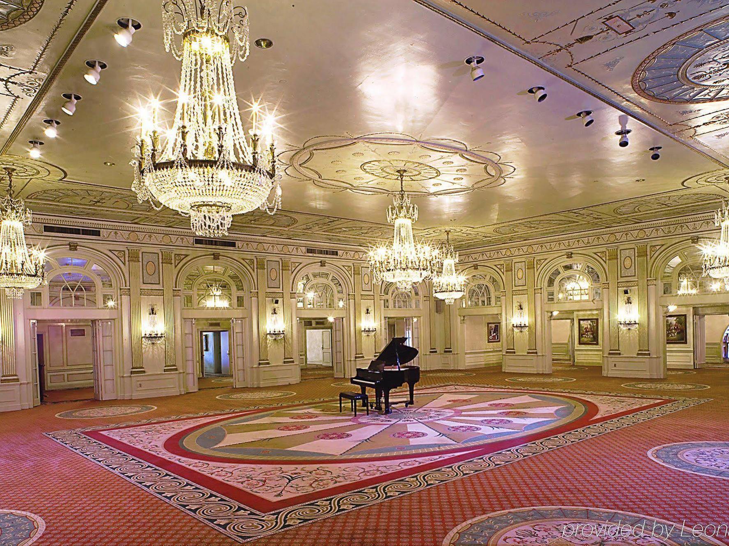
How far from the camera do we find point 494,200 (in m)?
12.5

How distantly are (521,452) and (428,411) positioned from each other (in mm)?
3672

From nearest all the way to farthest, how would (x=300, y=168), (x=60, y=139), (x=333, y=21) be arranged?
(x=333, y=21) < (x=60, y=139) < (x=300, y=168)

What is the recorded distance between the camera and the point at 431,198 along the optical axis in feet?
39.1

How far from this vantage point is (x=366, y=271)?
748 inches

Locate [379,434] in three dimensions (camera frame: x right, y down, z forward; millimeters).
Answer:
(232, 2455, 8521)

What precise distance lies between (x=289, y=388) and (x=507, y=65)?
11.4 metres

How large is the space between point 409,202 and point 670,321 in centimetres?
1303

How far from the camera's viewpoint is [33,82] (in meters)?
5.99

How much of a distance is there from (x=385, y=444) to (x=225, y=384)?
401 inches

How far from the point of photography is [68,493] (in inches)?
234

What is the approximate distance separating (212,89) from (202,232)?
4.21 feet

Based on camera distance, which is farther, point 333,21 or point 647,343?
point 647,343

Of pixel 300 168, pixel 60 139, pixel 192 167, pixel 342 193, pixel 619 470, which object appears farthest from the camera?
pixel 342 193

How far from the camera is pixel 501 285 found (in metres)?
19.2

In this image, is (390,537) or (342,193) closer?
(390,537)

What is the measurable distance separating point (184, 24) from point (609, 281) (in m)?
15.0

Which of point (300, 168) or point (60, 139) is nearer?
point (60, 139)

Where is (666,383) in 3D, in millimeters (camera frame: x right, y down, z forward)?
(7622, 2784, 14103)

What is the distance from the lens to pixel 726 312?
18.0 metres

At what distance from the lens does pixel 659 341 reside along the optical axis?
1539 cm

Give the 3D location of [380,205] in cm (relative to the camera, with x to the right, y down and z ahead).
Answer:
(36, -152, 1254)

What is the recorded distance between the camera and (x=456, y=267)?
20.7 metres
